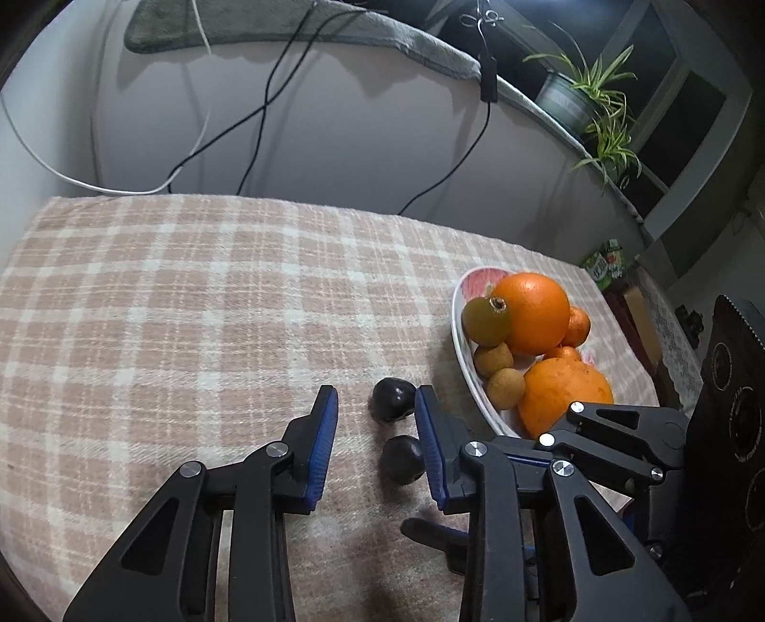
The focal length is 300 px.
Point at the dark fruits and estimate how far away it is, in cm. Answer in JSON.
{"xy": [393, 400], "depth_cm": 14.5}
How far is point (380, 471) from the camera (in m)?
0.138
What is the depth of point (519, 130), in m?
0.363
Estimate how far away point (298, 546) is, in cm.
9.9
